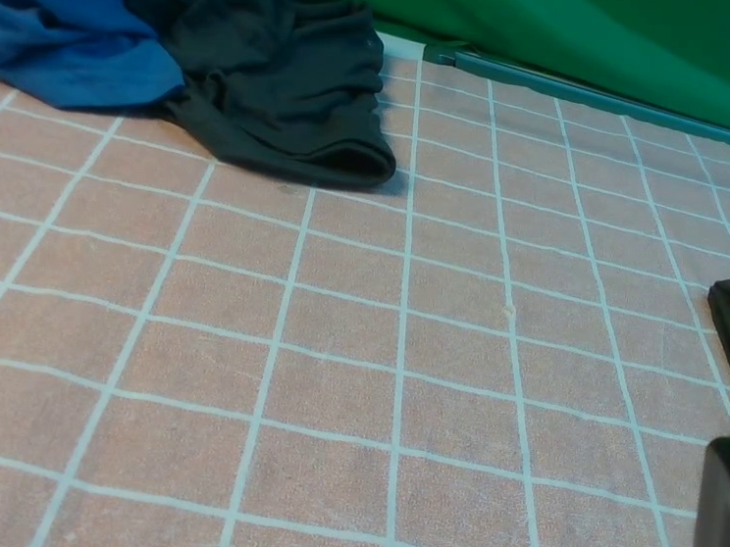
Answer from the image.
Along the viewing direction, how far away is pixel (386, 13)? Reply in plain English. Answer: The camera is separated from pixel (386, 13) by 0.612m.
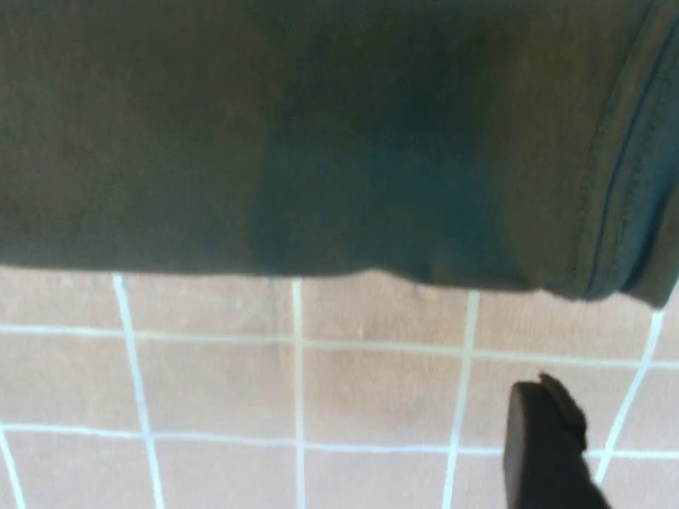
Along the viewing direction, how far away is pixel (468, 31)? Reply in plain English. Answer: The camera is separated from pixel (468, 31) by 0.140m.
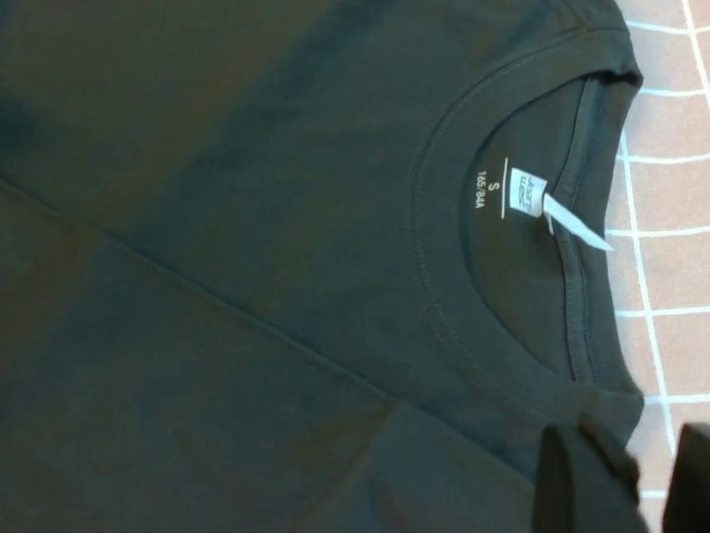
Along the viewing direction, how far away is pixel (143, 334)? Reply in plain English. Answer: The camera is separated from pixel (143, 334) by 0.271m.
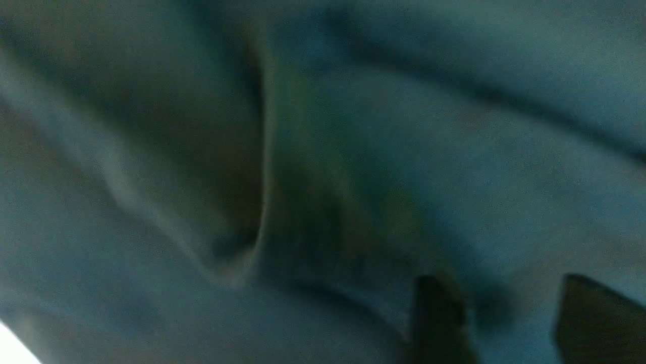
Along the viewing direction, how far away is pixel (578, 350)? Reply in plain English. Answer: The camera is separated from pixel (578, 350) by 0.099m.
